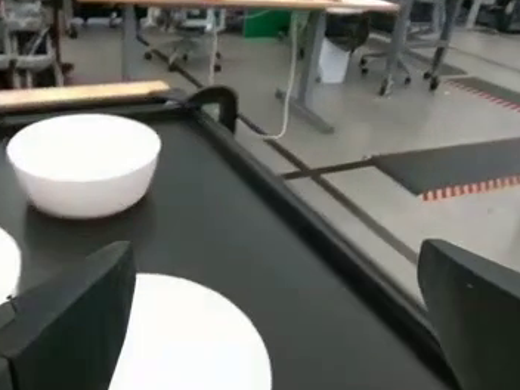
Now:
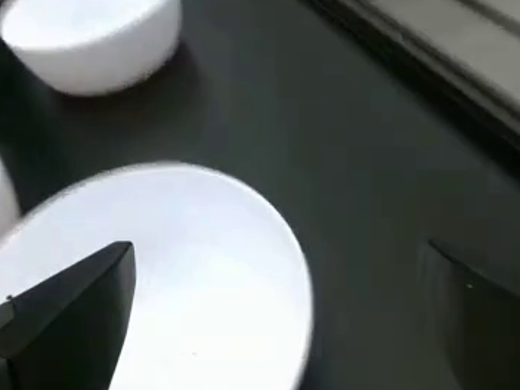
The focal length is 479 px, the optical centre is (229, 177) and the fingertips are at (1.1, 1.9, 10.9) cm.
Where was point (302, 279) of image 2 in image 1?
[261, 352]
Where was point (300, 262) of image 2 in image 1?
[258, 339]
